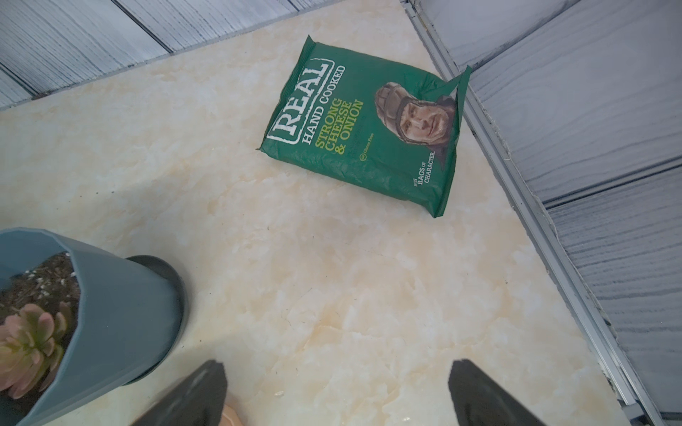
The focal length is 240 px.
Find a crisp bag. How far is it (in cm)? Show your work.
Pixel: (368, 128)
Edges: (287, 82), (457, 144)
Span in the image = sqrt((457 - 287)^2 + (144 - 82)^2) = 181 px
Actual span: about 24.3 cm
Depth = focal length * actual span / span in the image = 240 * 24.3 / 181 = 32.2 cm
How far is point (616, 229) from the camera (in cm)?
25.7
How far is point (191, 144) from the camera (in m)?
0.34
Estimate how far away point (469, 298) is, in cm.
26.0
